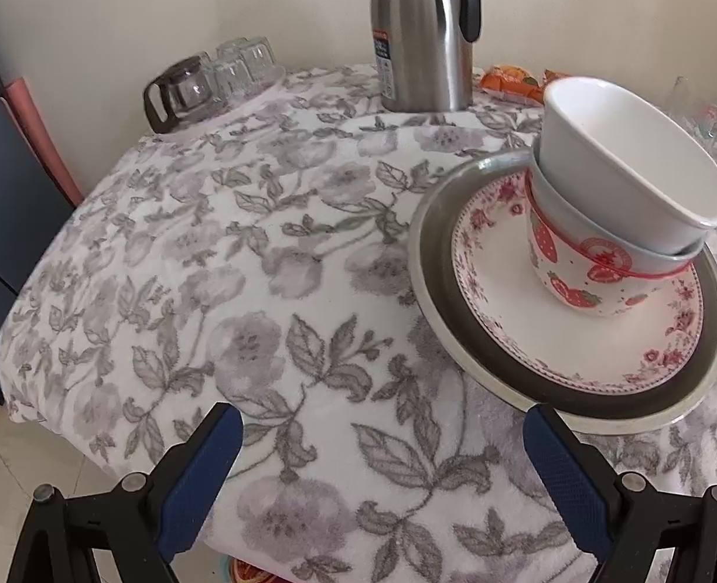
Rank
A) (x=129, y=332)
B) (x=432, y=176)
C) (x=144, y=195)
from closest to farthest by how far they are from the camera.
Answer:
(x=129, y=332), (x=432, y=176), (x=144, y=195)

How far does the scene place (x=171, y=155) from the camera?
0.487 metres

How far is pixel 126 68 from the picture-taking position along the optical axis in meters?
0.670

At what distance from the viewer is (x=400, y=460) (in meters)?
0.197

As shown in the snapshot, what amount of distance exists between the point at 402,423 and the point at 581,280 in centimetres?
13.4

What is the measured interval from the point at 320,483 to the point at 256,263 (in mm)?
193

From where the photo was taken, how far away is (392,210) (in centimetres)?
32.0

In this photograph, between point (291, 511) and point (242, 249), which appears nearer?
point (291, 511)

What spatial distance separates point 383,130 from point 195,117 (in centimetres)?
36.1

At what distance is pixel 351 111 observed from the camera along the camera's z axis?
450 millimetres

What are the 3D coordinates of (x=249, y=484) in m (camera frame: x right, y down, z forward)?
(-0.072, 0.123, 0.200)

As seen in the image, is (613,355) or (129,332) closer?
(613,355)

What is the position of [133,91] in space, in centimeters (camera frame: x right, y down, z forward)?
(-62.2, -55.2, 73.0)

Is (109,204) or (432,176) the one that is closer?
(432,176)

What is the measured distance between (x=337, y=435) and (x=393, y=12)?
1.409ft

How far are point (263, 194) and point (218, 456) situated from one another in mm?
317

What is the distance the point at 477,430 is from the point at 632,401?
3.77 inches

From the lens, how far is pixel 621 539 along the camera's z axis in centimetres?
4.2

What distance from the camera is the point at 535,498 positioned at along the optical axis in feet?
0.543

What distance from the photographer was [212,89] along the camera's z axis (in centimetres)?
50.2

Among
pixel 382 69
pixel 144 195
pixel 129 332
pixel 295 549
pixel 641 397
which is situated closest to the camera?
pixel 641 397

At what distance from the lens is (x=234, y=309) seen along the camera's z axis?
284 mm

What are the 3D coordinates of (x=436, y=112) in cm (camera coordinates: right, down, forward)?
(9.4, -22.5, 40.4)
